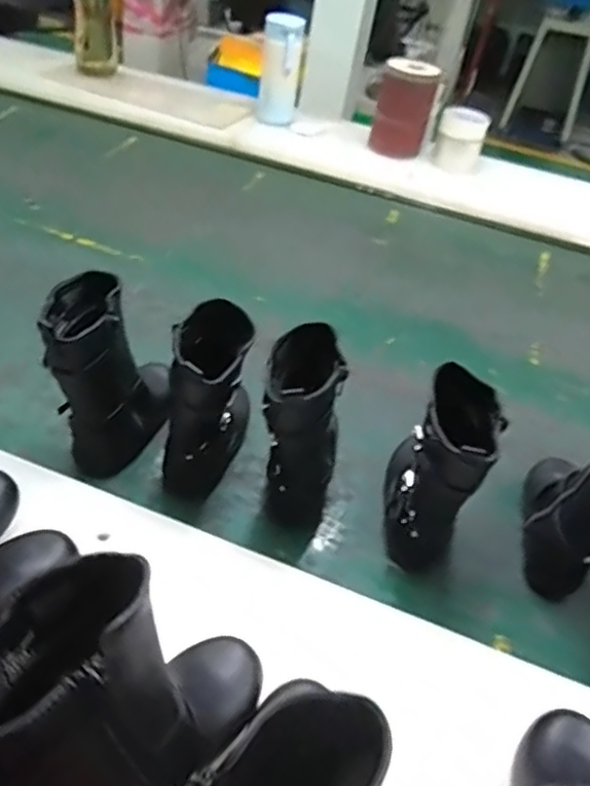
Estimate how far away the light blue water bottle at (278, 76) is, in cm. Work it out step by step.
Opposite edges: (285, 12), (273, 125)
Physical size ~ 21.8 cm
Size in the image = sqrt((285 - 273)**2 + (125 - 12)**2) = 114 px
Focal length ~ 650 px
Depth = focal length * physical size / size in the image = 650 * 21.8 / 114 = 124.3 cm
